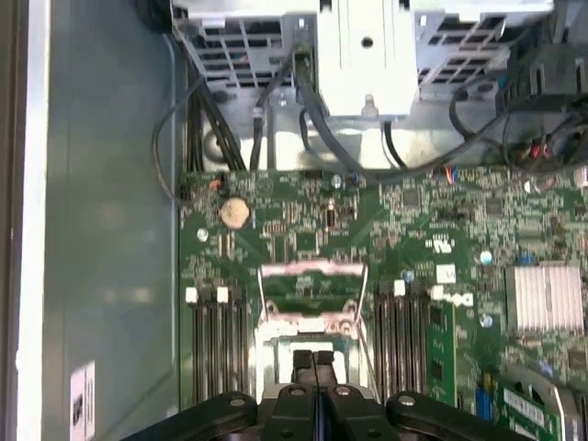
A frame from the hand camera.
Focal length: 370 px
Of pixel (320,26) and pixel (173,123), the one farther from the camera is pixel (173,123).
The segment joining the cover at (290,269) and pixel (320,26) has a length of 149 mm.
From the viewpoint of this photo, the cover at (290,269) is 251 mm away.
